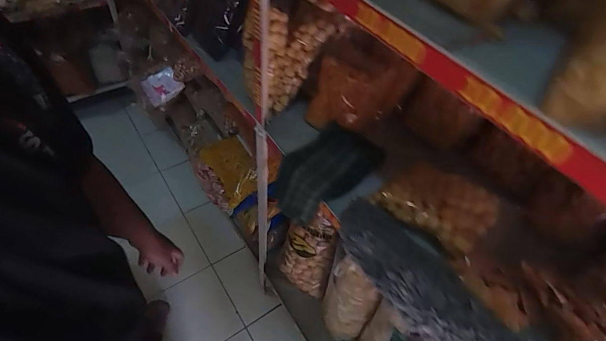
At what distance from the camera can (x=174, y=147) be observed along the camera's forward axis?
5.787 ft

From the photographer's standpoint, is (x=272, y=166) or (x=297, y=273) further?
(x=297, y=273)

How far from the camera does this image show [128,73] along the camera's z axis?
69.27 inches

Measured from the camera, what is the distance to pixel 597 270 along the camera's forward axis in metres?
0.524

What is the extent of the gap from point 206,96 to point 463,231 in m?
0.881

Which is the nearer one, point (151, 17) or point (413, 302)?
point (413, 302)

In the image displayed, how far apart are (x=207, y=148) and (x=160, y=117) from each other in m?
0.689

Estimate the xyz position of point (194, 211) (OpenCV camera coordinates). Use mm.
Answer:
(-489, 183, 1596)

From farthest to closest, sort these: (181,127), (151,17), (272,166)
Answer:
1. (181,127)
2. (151,17)
3. (272,166)

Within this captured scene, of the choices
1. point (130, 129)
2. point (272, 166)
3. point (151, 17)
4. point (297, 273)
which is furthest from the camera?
point (130, 129)

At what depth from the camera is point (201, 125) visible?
1190mm

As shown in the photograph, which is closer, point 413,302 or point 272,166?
point 413,302

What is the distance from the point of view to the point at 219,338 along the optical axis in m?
1.293

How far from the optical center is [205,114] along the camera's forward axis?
1201 millimetres

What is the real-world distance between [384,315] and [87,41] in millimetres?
1786

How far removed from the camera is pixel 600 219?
576 mm

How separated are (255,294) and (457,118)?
3.408 ft

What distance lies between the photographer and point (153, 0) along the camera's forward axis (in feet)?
3.276

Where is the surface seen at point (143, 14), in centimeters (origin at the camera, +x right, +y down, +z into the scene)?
(-63.6, -62.4, 140.8)

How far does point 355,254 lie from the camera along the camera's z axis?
54.4 centimetres

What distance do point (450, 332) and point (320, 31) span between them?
0.536m

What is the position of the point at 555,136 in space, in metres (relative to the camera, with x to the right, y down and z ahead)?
(0.182, -0.024, 0.255)

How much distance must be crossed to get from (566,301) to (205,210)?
1379mm
